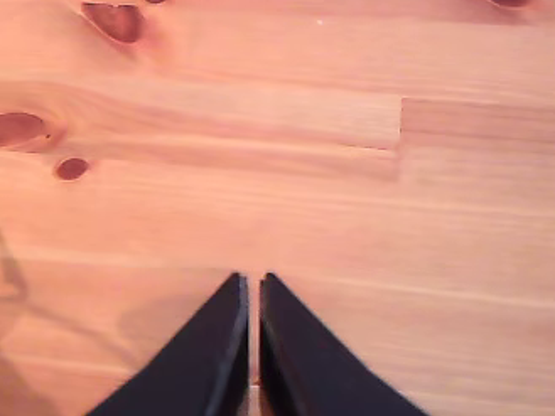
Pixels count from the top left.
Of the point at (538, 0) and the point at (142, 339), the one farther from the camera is the point at (538, 0).
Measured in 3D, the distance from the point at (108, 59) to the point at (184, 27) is 43 millimetres.
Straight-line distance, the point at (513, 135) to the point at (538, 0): 85 millimetres.
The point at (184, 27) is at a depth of 390 millimetres.
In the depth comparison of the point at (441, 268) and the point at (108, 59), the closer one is the point at (441, 268).
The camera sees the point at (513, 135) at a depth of 354 millimetres.
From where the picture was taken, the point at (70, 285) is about 329 millimetres away.
